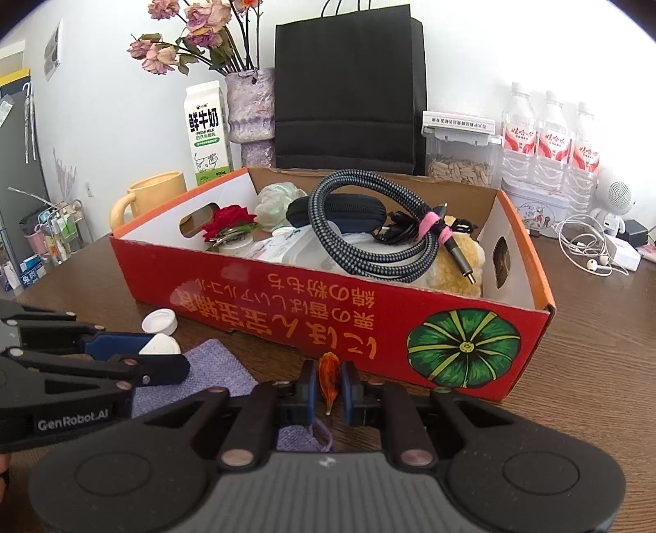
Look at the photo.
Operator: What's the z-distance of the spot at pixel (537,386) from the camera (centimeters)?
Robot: 16.1 centimeters
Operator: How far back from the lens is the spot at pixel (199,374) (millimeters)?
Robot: 179 millimeters
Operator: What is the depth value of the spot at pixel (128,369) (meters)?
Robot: 0.120 meters
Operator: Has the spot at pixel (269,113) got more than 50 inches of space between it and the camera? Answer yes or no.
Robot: no
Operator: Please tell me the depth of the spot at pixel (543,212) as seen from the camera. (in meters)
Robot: 0.341 meters
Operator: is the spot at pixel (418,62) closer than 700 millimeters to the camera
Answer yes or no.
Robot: yes
